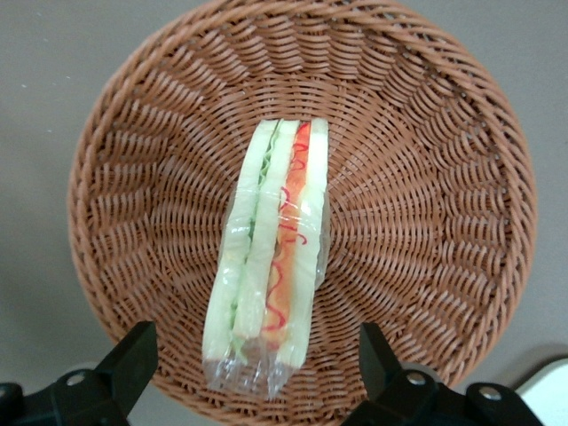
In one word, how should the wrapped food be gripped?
Gently
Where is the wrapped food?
It is lying inside the round wicker basket.
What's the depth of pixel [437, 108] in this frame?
8.4 inches
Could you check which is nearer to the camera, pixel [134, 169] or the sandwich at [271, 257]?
the sandwich at [271, 257]
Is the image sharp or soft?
The image looks slightly soft and grainy, but the main objects are clear.
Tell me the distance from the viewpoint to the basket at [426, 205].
9.7 inches
